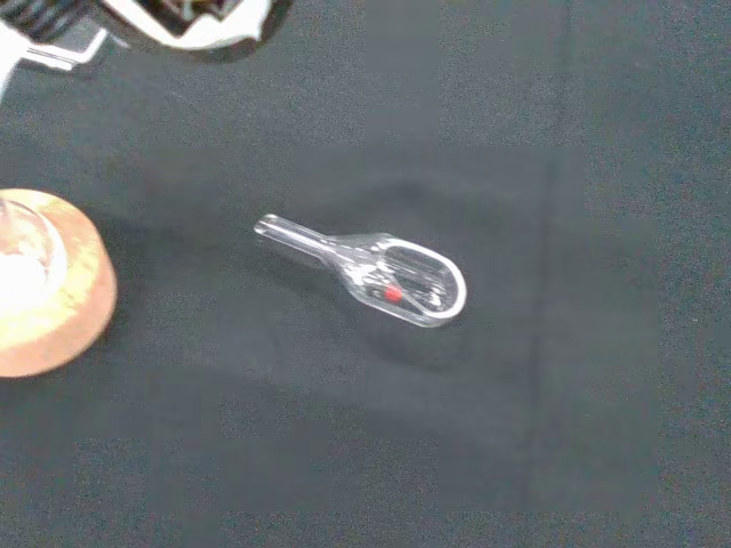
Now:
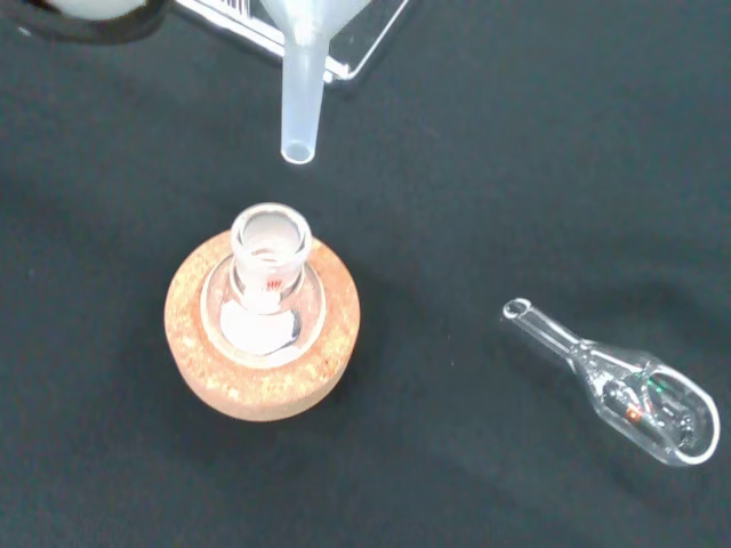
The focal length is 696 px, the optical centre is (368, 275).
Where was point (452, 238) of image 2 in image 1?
[205, 179]
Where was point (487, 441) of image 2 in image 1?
[259, 345]
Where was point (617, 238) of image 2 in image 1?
[361, 152]
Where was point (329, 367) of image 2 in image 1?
[75, 301]
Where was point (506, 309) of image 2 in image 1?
[256, 226]
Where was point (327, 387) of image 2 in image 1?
[85, 325]
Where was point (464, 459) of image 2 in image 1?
[239, 366]
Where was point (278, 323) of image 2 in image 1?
[9, 268]
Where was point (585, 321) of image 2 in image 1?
[340, 226]
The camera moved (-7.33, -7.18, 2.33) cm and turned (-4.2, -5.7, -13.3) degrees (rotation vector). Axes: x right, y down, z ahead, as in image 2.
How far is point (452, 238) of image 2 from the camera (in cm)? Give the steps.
Match in image 1: (205, 179)
Lens distortion: small
Corrected for the turn = (205, 179) rotated by (4.2, 5.7, 13.3) degrees = (306, 102)
Disparity in x = 306 - 452 = -146 px
Pixels from centre = 306 - 368 = -62 px
Depth = (focal length × move right - pixels from centre × move ahead) / disparity = (696 × (-7.33) - (-62) × 2.33) / (-146) = (-5101.68 - (-144.46)) / (-146) = -4957.22 / (-146) = 34.0 cm
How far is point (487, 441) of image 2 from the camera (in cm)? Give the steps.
Match in image 1: (259, 345)
Lens distortion: small
Corrected for the turn = (259, 345) rotated by (4.2, 5.7, 13.3) degrees = (322, 275)
Disparity in y = 275 - 441 = -166 px
Pixels from centre = 275 - 275 = 0 px
Depth = (focal length × move down - pixels from centre × move ahead) / disparity = (696 × (-7.18) - 0 × 2.33) / (-166) = (-4997.28 - 0) / (-166) = -4997.28 / (-166) = 30.1 cm
